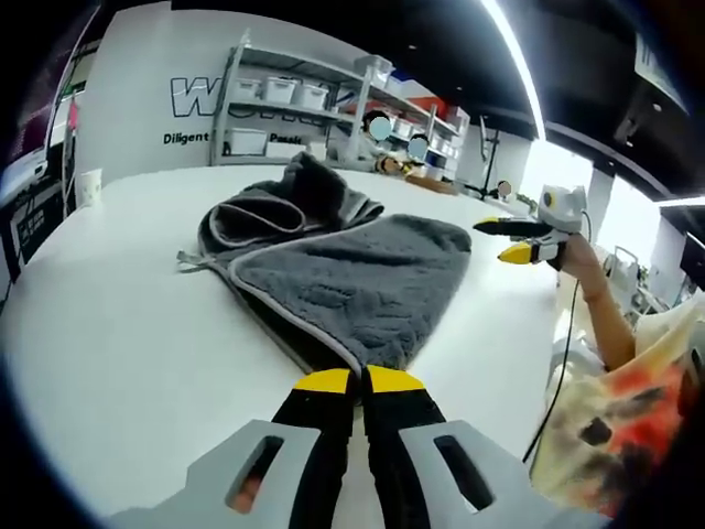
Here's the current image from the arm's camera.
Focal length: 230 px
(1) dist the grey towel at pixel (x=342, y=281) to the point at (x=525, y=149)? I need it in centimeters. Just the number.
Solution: 621.4
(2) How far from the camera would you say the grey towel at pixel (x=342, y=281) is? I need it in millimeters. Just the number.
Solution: 193
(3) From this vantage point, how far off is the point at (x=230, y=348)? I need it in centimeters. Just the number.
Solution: 12.9
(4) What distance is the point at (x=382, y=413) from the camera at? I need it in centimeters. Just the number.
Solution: 7.0
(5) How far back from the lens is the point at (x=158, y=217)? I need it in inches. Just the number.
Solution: 11.0
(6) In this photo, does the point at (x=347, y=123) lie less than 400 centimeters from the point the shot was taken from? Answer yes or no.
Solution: Yes
